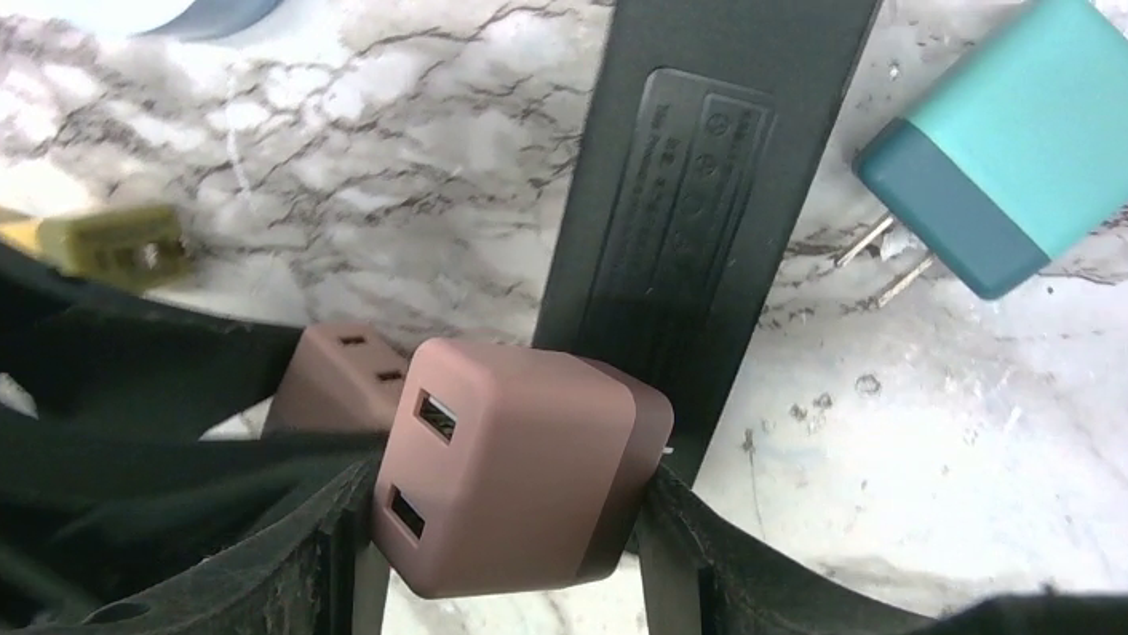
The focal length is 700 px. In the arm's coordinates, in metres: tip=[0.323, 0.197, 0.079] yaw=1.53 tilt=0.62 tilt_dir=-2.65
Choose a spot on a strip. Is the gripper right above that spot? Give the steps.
Strip: pixel (687, 192)
Where the gripper would land: (514, 475)
Gap right in the picture ≈ 0.029 m
Gap up in the picture ≈ 0.057 m
Picture right, in the arm's axes = (cos(yaw), sin(yaw)) = (cos(1.53), sin(1.53)) = (0.041, 0.999)
Picture up, in the arm's axes = (-sin(yaw), cos(yaw)) = (-0.999, 0.041)
Move = gap right · picture right + gap up · picture up = 0.029 · (0.041, 0.999) + 0.057 · (-0.999, 0.041) = (-0.056, 0.031) m
Target = tip + move = (0.323, 0.197) + (-0.056, 0.031) = (0.267, 0.228) m
Length of the move = √((-0.056)² + 0.031²) = 0.064 m
Lined up (within 0.02 m)? 0.064 ≥ 0.02, so no
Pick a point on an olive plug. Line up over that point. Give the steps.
Olive plug: pixel (98, 240)
Where the gripper would land: (514, 475)
Gap right in the picture ≈ -0.148 m
Gap up in the picture ≈ 0.040 m
Picture right, in the arm's axes = (cos(yaw), sin(yaw)) = (cos(1.53), sin(1.53)) = (0.041, 0.999)
Picture up, in the arm's axes = (-sin(yaw), cos(yaw)) = (-0.999, 0.041)
Move = gap right · picture right + gap up · picture up = -0.148 · (0.041, 0.999) + 0.040 · (-0.999, 0.041) = (-0.046, -0.146) m
Target = tip + move = (0.323, 0.197) + (-0.046, -0.146) = (0.277, 0.051) m
Length of the move = √((-0.046)² + (-0.146)²) = 0.153 m
Lined up before the move (within 0.02 m)? 0.153 ≥ 0.02, so no
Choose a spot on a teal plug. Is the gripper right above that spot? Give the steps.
Teal plug: pixel (1031, 144)
Where the gripper would land: (514, 475)
Gap right in the picture ≈ 0.091 m
Gap up in the picture ≈ 0.067 m
Picture right, in the arm's axes = (cos(yaw), sin(yaw)) = (cos(1.53), sin(1.53)) = (0.041, 0.999)
Picture up, in the arm's axes = (-sin(yaw), cos(yaw)) = (-0.999, 0.041)
Move = gap right · picture right + gap up · picture up = 0.091 · (0.041, 0.999) + 0.067 · (-0.999, 0.041) = (-0.063, 0.094) m
Target = tip + move = (0.323, 0.197) + (-0.063, 0.094) = (0.260, 0.291) m
Length of the move = √((-0.063)² + 0.094²) = 0.113 m
Lined up (within 0.02 m)? 0.113 ≥ 0.02, so no
